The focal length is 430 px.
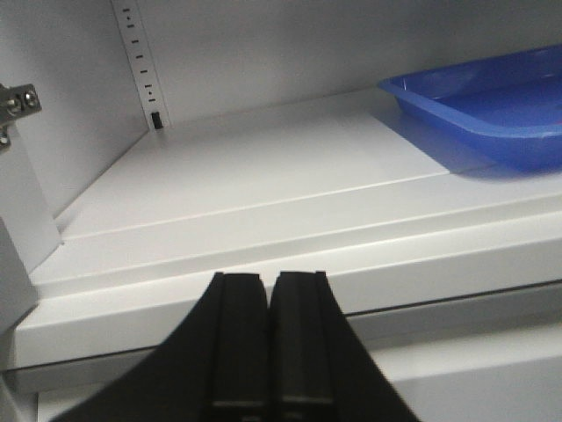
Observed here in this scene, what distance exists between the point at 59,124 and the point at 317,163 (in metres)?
0.22

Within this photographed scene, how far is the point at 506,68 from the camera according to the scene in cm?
45.1

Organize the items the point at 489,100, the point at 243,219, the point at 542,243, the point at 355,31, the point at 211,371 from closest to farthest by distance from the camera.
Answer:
the point at 211,371
the point at 542,243
the point at 243,219
the point at 489,100
the point at 355,31

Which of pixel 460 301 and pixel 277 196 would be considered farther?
pixel 277 196

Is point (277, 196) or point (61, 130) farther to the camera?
point (61, 130)

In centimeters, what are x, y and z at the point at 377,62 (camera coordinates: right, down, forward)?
(14.6, -18.4, 59.8)

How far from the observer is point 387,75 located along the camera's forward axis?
605mm

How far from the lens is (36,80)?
0.33 metres

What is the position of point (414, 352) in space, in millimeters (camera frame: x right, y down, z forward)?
(70, 77, 215)

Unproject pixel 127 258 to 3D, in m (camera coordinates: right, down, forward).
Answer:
(-0.081, 0.035, 0.243)

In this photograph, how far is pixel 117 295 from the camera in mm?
218

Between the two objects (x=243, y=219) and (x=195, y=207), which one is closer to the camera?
(x=243, y=219)

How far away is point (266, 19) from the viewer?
0.57m

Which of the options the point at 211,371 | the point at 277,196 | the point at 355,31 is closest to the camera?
the point at 211,371

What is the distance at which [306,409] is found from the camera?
2.70 inches

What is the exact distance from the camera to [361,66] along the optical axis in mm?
599

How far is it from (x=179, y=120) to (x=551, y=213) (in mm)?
497

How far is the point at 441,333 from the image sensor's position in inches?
8.54

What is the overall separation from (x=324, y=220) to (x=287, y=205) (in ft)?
0.12

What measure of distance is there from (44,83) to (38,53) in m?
0.02

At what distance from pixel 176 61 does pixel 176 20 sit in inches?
2.01

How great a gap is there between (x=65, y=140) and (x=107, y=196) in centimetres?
6.1

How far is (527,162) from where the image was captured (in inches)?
9.56
